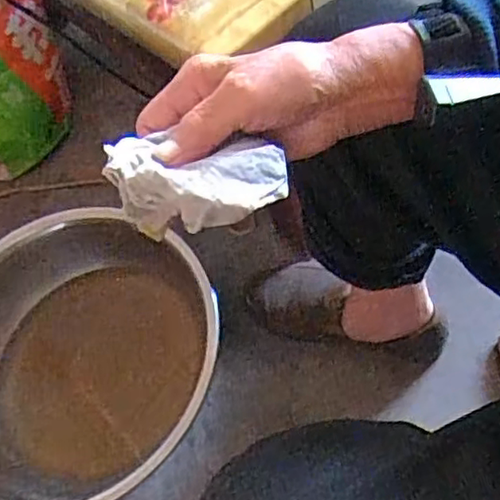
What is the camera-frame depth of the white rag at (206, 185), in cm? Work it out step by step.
Edges: (102, 175), (284, 154)
Real span parallel to the image plane ~ 11.1 cm
Apparent span = sqrt((284 - 102)**2 + (175 - 154)**2) = 183 px
Focal length ~ 640 px
Distance = focal length * real span / apparent span = 640 * 11.1 / 183 = 38.8 cm
